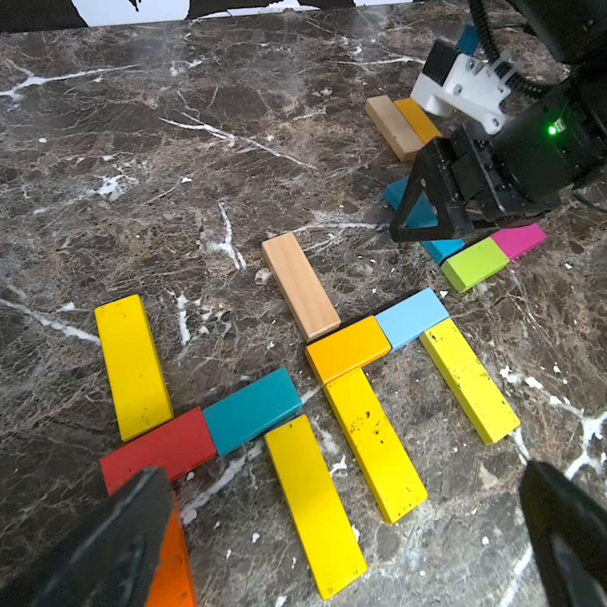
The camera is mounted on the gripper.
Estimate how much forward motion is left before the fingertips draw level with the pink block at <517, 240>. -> About 10.7 inches.
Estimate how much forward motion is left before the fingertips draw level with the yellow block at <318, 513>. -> About 2.9 inches.
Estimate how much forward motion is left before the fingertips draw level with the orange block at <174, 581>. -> About 1.6 inches.
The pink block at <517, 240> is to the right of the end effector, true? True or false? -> True
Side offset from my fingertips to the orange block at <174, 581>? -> Close to 3.5 inches left.
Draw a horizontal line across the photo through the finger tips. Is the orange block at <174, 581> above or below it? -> The orange block at <174, 581> appears below the finger tips in the photo.
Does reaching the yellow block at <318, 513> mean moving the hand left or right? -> Left, as far as I can tell.
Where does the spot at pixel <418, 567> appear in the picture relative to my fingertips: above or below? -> The spot at pixel <418, 567> appears below the fingertips in the picture.
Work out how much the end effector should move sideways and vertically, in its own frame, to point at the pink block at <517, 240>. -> It's 6.9 inches right and 1.9 inches down.
